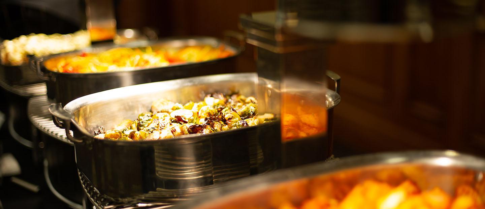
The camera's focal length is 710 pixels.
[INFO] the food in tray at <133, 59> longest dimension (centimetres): 39.8
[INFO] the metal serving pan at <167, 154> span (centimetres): 36.0
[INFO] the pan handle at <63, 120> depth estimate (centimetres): 94.2
